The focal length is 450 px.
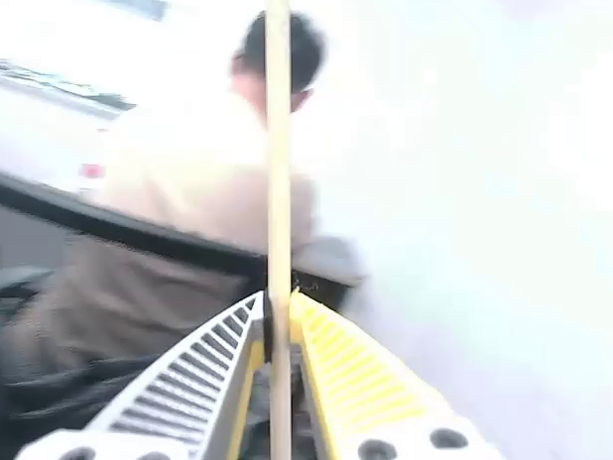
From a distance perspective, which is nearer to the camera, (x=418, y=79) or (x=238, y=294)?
(x=238, y=294)

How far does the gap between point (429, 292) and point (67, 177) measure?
1.454 m

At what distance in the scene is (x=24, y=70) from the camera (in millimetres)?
1797

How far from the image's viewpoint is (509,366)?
108.7 cm

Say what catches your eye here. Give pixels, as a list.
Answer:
- wooden chopstick [278,138]

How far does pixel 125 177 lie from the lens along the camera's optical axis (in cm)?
67.0

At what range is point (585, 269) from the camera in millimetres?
984

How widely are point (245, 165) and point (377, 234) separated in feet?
3.526

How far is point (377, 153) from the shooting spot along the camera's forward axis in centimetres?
170.4

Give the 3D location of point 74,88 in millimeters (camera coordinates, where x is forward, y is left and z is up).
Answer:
(1823, 946, 577)

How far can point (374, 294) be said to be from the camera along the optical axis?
5.560ft

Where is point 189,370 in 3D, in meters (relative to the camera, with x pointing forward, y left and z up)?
(0.093, 0.024, -0.029)

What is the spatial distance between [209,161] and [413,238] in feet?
3.474

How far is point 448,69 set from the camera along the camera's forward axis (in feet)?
5.333

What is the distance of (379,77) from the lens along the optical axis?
5.580ft

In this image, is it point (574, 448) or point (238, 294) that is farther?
point (574, 448)

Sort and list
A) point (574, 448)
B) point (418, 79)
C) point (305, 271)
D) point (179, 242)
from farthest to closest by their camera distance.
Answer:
point (418, 79) > point (305, 271) > point (574, 448) > point (179, 242)

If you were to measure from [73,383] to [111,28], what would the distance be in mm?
1681
